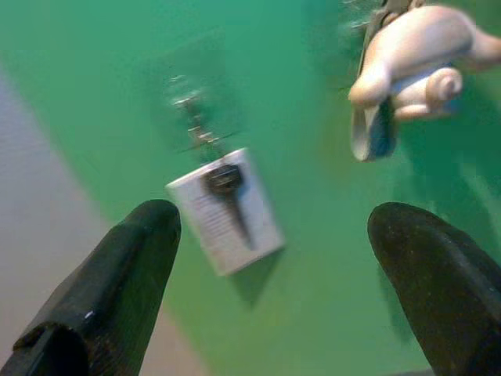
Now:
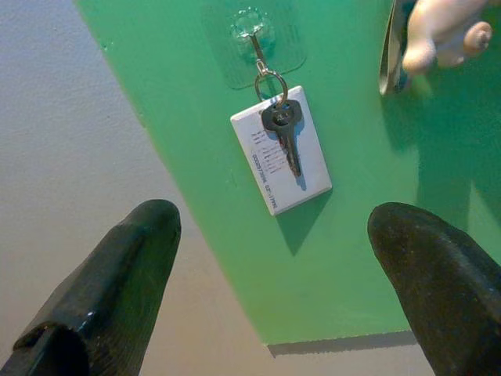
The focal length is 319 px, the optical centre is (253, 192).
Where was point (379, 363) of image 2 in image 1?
out of view
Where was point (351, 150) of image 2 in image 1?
[298, 209]
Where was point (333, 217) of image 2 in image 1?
[286, 274]
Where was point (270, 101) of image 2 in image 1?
[210, 166]
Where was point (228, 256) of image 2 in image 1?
[181, 317]
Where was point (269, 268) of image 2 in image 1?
[225, 327]
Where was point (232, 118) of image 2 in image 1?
[171, 184]
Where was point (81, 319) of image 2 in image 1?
on the gripper
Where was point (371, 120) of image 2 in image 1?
[316, 180]
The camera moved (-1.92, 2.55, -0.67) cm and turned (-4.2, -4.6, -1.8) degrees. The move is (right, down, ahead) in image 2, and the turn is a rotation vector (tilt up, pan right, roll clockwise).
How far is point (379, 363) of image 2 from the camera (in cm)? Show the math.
In image 1: out of view, so can't triangulate
Depth ≈ 36.4 cm
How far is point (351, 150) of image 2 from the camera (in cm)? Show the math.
In image 1: (298, 209)
Lens distortion: small
With the camera's turn undone = (298, 209) rotated by (4.2, 4.6, 1.8) degrees = (324, 187)
Disparity in y = 187 - 150 = 37 px
Pixels from centre = 187 - 192 = -5 px
Depth = (focal length · move down - pixels from centre · move ahead) / disparity = (319 · 2.55 - (-5) · (-0.67)) / 37 = (813.45 - 3.35) / 37 = 810.1 / 37 = 21.9 cm
